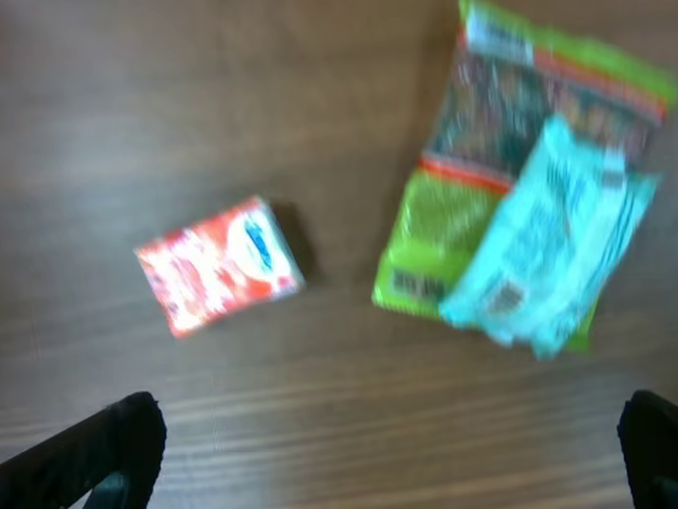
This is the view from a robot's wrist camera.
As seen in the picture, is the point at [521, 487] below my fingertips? yes
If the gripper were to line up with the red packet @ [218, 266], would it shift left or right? left
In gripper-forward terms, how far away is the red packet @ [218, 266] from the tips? 14.2 centimeters
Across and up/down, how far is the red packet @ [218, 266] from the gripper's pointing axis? left 9.1 centimeters, down 3.9 centimeters
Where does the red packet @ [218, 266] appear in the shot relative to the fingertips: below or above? above
